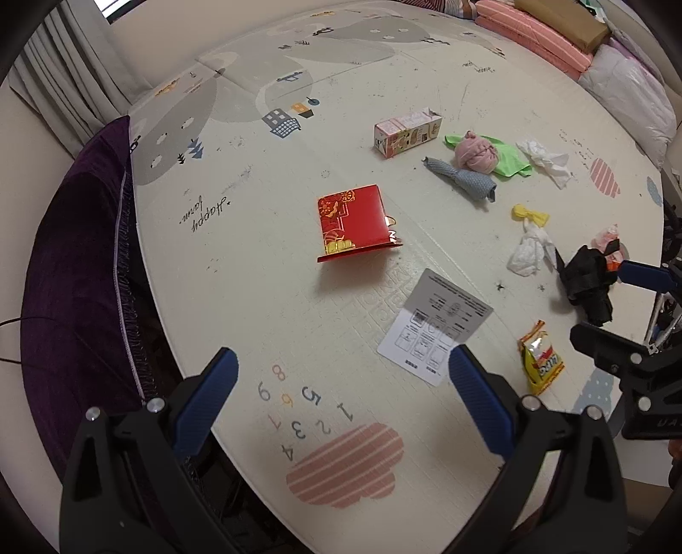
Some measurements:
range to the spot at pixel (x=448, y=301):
268 millimeters
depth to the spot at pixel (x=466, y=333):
276 millimeters
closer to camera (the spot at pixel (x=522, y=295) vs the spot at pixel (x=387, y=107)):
the spot at pixel (x=522, y=295)
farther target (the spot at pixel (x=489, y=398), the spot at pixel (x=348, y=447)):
the spot at pixel (x=348, y=447)
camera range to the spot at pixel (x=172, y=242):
396 millimeters
